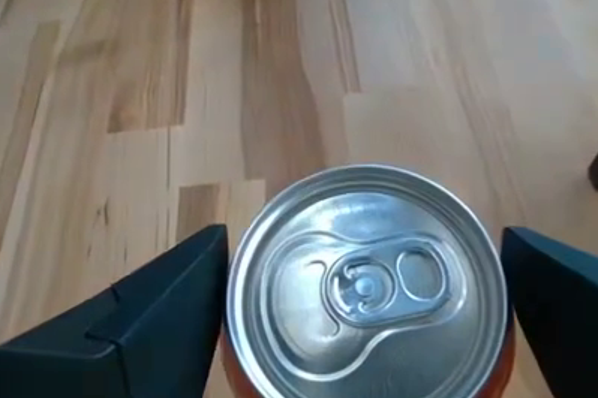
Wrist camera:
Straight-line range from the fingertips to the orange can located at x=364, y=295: 0.6 inches.
